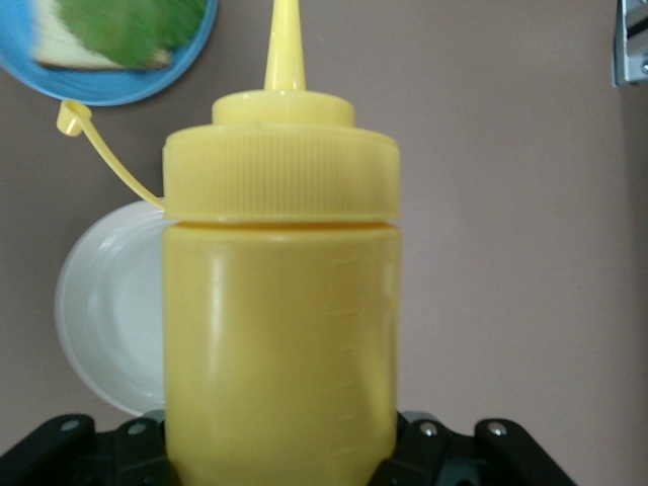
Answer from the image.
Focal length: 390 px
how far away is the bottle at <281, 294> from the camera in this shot 3.2 inches
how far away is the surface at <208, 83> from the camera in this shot 13.7 inches
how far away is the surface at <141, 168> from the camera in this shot 13.8 inches
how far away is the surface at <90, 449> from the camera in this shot 4.0 inches
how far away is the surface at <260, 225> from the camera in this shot 3.2 inches
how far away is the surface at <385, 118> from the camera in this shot 14.0 inches
